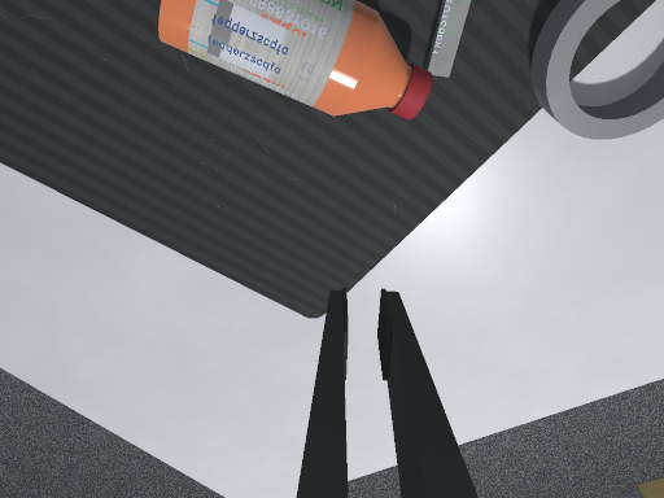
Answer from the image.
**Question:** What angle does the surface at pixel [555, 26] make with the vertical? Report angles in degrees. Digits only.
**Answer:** 1

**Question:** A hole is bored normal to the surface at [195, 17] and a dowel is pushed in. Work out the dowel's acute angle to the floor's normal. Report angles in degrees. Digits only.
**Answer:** 9

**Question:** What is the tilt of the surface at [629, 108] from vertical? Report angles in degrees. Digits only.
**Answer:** 1

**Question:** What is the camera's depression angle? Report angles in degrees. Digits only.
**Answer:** 53

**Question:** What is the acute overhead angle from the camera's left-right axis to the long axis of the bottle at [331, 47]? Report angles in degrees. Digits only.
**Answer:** 25

